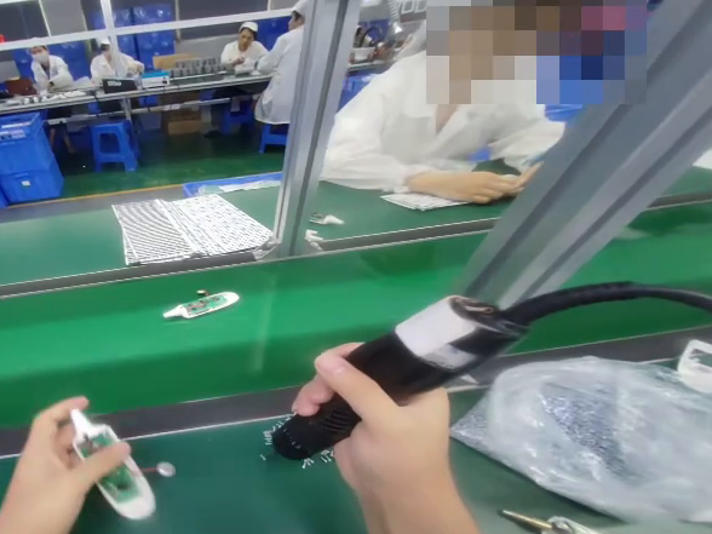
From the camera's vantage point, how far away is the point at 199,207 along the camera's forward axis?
32.90 inches

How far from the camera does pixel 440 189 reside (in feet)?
3.342

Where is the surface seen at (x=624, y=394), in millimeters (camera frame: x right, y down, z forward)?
(214, 156, 469)

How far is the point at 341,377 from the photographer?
0.228m

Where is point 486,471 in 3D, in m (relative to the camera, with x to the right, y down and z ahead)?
(0.109, 0.242, 0.400)

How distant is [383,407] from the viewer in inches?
8.84

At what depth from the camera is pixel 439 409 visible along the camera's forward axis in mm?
259

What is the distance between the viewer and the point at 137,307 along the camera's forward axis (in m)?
0.478

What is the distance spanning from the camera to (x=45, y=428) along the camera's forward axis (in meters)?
0.213

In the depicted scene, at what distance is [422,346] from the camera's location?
22.1 centimetres

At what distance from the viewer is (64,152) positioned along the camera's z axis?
3353 millimetres

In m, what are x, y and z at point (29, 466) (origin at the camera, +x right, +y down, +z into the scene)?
(-0.207, 0.185, 0.177)
